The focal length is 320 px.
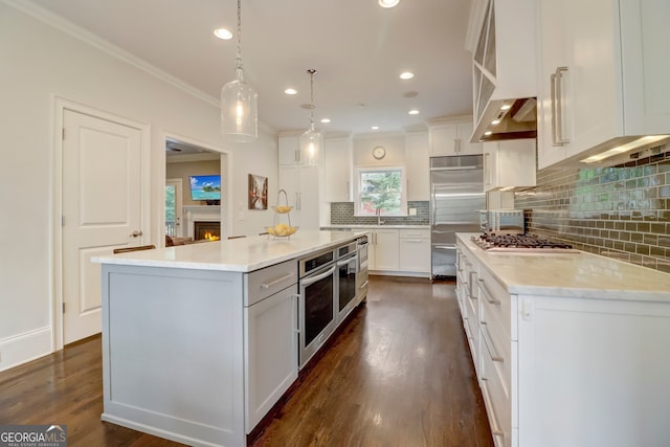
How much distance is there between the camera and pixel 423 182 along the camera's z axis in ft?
18.4

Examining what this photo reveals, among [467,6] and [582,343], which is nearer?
[582,343]

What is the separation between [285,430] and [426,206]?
496 centimetres

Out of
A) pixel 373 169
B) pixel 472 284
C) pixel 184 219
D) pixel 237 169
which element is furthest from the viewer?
pixel 184 219

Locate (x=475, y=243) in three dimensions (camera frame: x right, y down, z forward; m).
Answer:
(1.08, 0.15, 2.44)

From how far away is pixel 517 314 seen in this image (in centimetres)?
103

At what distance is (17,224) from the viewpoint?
7.61ft

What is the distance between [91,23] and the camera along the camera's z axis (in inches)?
103

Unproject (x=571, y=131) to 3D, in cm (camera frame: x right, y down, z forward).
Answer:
(89, -35, 120)

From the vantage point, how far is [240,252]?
184 centimetres

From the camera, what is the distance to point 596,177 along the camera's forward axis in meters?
1.68

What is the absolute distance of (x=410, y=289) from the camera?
4.60 m

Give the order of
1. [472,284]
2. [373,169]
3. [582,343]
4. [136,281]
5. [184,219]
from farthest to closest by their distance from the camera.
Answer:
[184,219], [373,169], [472,284], [136,281], [582,343]

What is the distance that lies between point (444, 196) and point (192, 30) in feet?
13.2

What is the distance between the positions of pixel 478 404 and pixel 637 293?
1.20 metres

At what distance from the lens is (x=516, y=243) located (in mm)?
1999

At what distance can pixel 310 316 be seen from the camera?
2117 mm

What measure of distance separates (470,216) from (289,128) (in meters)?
3.52

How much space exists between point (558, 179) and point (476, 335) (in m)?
1.21

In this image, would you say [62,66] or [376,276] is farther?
[376,276]

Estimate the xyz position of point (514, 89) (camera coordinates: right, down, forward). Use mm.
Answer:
(922, -688, 1630)

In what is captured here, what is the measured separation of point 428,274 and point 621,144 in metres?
4.54

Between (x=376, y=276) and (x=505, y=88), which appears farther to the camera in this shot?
(x=376, y=276)
